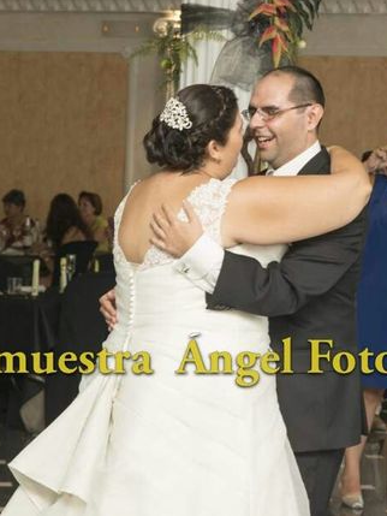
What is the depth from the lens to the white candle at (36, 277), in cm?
855.5
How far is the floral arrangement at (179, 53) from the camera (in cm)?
526.6
